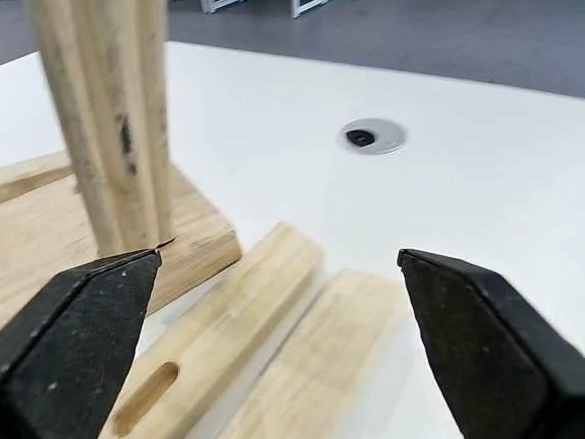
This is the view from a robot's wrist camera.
Operator: Tell me if the surface at (475, 432) is farther away than the surface at (171, 412).
Robot: No.
Operator: Is the surface at (87, 199) nearer than 10in to the camera or not?
Robot: Yes.
Operator: I need to know: is the surface at (66, 360) nearer the camera than the surface at (31, 254) is?
Robot: Yes.
